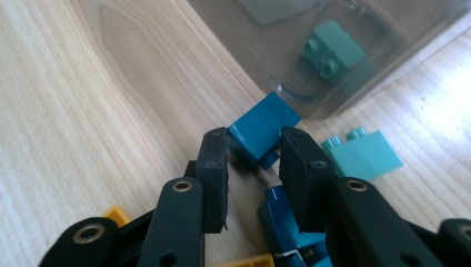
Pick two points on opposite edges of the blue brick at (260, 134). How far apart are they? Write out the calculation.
Real size ≈ 3.4 cm
Opposite edges: (238, 157), (289, 106)
Size in the image = √((289 - 238)² + (157 - 106)²) = 72 px
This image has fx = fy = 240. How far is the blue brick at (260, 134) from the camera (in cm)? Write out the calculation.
Depth = focal length · real size / size in the image = 240 · 3.4 / 72 = 11.3 cm
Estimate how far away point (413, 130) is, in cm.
13.8
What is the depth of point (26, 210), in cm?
9.3
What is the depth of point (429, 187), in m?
0.123
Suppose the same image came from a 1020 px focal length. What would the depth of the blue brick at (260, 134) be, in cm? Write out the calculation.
Depth = focal length · real size / size in the image = 1020 · 3.4 / 72 = 48.2 cm
